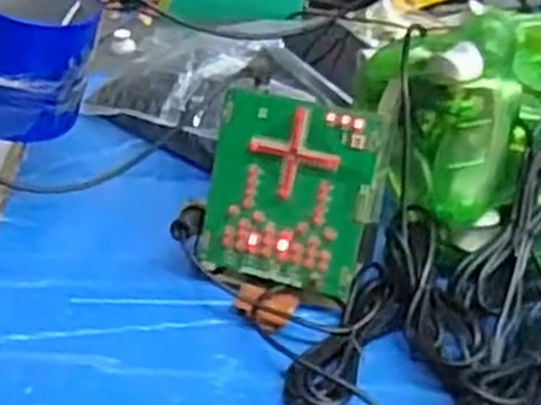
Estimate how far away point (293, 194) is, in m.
0.47
